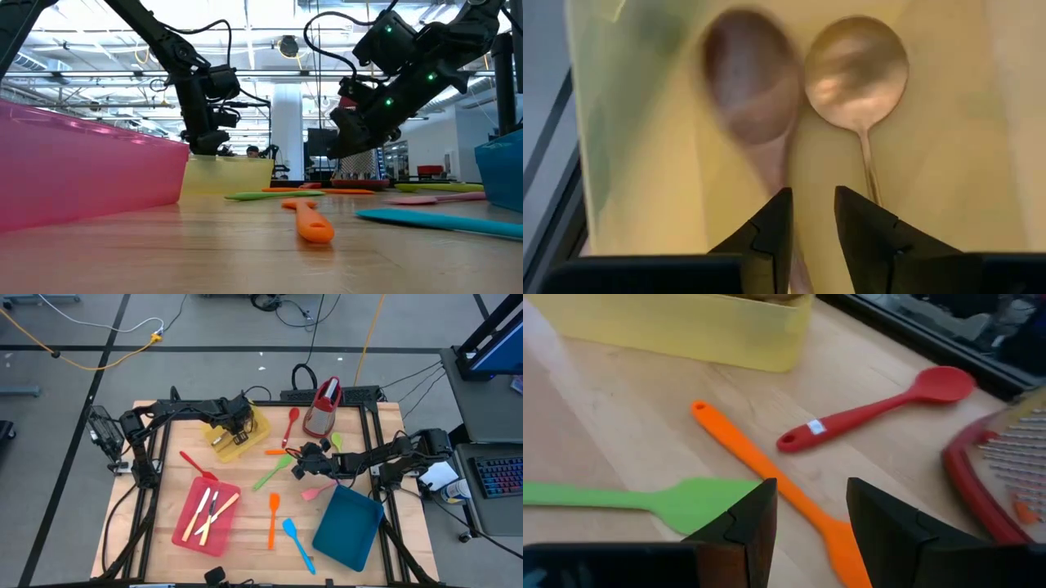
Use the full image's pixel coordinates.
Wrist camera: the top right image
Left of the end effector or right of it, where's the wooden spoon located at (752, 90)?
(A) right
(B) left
B
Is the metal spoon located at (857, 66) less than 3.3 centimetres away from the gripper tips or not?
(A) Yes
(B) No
B
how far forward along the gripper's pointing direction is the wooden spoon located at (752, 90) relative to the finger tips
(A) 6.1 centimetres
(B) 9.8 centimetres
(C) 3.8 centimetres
C
